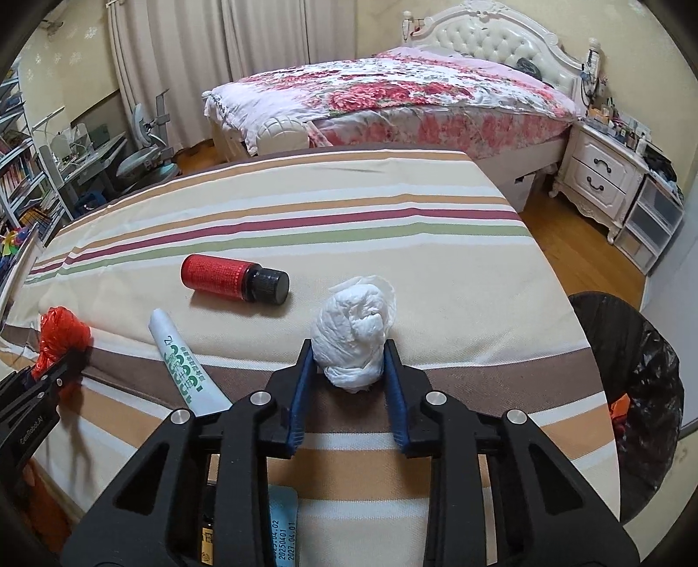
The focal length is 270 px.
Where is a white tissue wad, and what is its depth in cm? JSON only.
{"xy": [352, 323], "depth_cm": 10.0}
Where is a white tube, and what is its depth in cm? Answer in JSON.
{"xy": [200, 391], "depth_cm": 10.9}
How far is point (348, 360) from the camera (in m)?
0.102
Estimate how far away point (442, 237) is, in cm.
17.7
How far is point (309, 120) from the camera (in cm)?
43.5
